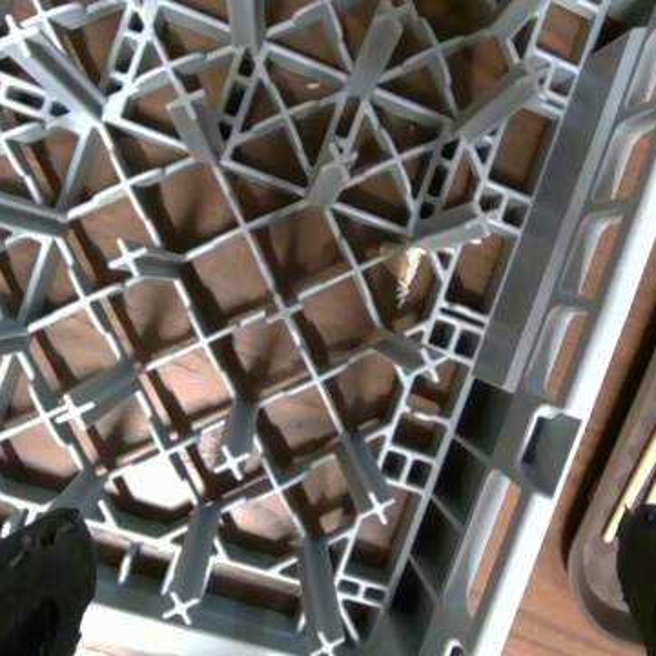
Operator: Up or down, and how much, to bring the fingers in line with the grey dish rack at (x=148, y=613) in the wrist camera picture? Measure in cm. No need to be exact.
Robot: 16 centimeters down
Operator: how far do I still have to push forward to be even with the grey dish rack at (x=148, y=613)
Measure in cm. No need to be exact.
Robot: 11 centimeters
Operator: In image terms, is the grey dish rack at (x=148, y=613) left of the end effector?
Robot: Yes
